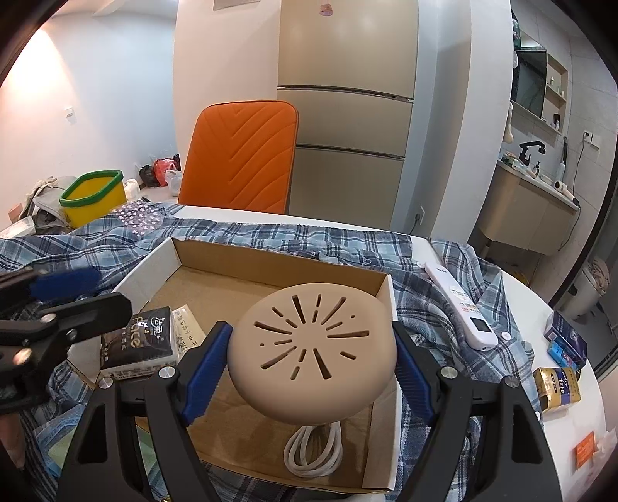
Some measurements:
Please report the distance between the lens and the orange chair @ <243, 155>. [centimeters] A rough figure will do. Digits only.
=> 50
What's the camera's distance to the spot at <360, 99>? [centimeters] A rough figure will do. Digits only.
=> 72
Which object has the greater depth, the blue checked cloth @ <328, 239> or the white remote @ <460, 305>?
=> blue checked cloth
Looking at this photo, what's the depth of the cardboard box @ <270, 263>? [centimeters] A rough figure will do. Digits only.
=> 23
What distance separates the blue checked cloth @ <328, 239> from the round tan cushion @ <313, 348>? [centimeters] A rough figure will do. Digits only.
=> 23
I want to know how far the black tissue pack @ <137, 344> is from the camera. [centimeters] A rough figure will do. Digits only.
=> 12
Can you tell me whether the spot at <452, 331> or the beige fridge @ <348, 116> is closer to the camera?
=> spot at <452, 331>
